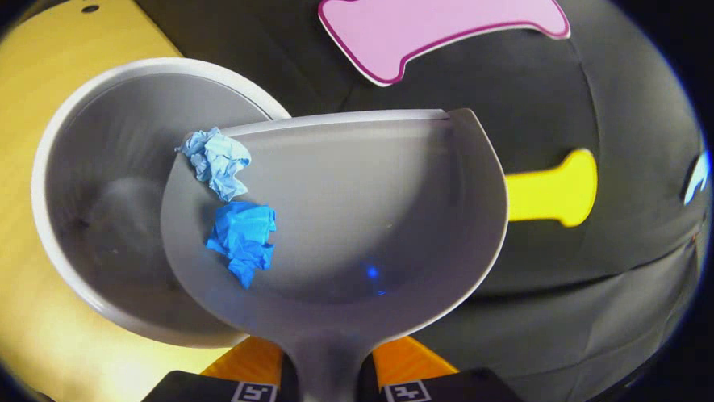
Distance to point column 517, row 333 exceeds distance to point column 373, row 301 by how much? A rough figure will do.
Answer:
0.31 m
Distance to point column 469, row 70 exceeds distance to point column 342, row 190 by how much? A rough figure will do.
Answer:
0.10 m
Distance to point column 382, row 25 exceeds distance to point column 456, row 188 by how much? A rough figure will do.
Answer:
0.08 m
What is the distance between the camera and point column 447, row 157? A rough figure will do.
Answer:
0.15 m
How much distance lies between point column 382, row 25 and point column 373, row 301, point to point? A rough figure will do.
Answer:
0.31 m
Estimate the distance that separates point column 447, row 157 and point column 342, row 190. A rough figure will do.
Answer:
0.07 m
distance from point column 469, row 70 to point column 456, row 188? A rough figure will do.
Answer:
0.21 m
